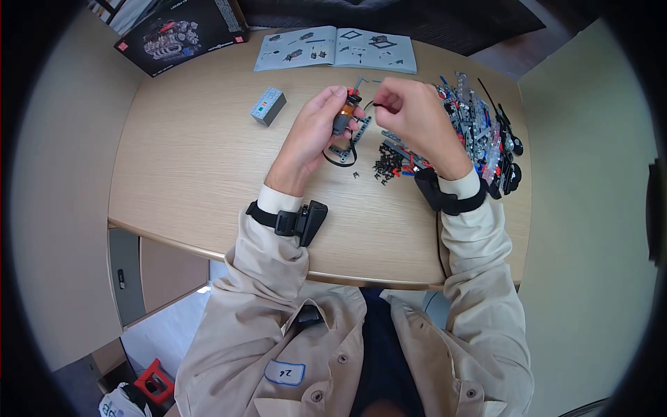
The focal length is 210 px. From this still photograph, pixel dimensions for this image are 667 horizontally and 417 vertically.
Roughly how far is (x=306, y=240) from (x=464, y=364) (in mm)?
287

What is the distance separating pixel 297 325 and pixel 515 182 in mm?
542

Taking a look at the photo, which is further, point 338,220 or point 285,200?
point 338,220

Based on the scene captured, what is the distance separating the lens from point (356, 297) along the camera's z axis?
401 millimetres

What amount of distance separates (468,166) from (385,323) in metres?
0.282

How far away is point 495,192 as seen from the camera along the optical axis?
0.363 m

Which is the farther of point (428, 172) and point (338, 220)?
point (338, 220)

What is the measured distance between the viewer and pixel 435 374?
177 millimetres

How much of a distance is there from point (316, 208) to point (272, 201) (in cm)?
6.8

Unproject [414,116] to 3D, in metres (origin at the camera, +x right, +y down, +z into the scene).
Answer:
(0.084, -0.107, 0.210)

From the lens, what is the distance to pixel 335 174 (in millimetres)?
368

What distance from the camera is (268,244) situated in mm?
269

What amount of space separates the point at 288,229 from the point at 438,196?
21.4cm

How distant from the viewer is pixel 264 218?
0.905 feet

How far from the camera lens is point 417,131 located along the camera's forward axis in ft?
0.705

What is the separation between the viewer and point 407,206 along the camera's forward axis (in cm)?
36.7

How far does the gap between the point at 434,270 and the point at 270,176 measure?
1.077 feet

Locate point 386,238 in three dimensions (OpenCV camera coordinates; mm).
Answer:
(85, 45, 369)

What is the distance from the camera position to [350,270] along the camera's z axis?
0.371 metres

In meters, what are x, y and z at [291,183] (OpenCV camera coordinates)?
(-0.061, -0.038, 0.271)
